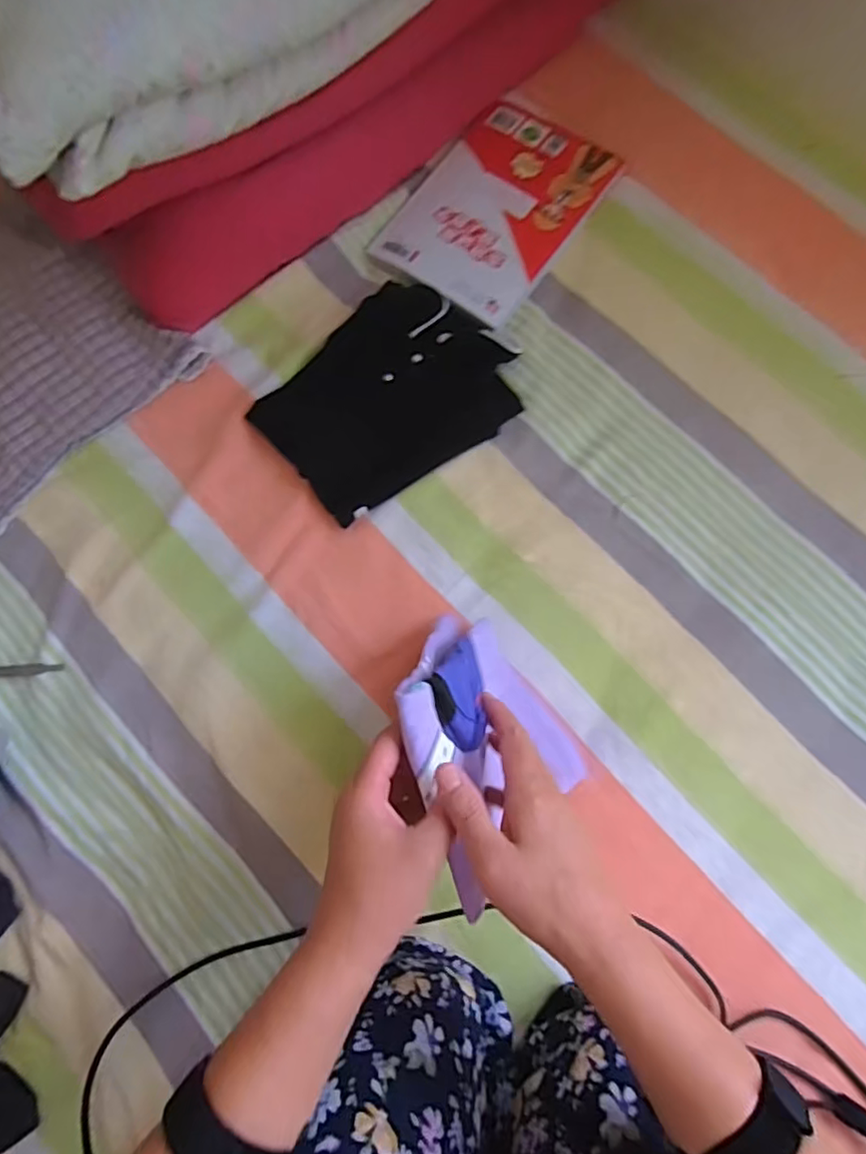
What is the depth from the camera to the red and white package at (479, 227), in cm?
63.1
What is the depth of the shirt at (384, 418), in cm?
58.4
